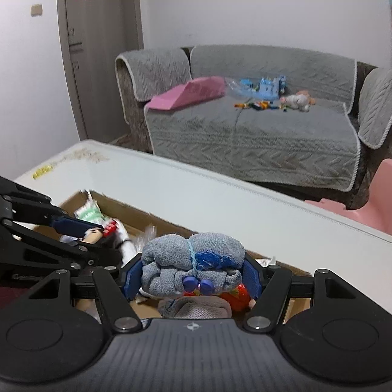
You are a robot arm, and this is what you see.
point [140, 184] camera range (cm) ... 40
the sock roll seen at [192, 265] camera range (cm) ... 12
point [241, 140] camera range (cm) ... 99
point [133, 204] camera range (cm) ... 35
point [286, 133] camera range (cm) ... 86
